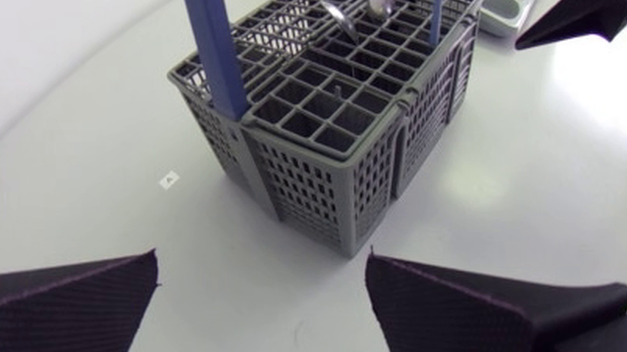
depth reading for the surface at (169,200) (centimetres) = 30.5
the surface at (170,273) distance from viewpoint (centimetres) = 26.2
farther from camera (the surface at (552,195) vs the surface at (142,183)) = surface at (142,183)
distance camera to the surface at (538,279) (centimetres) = 22.2
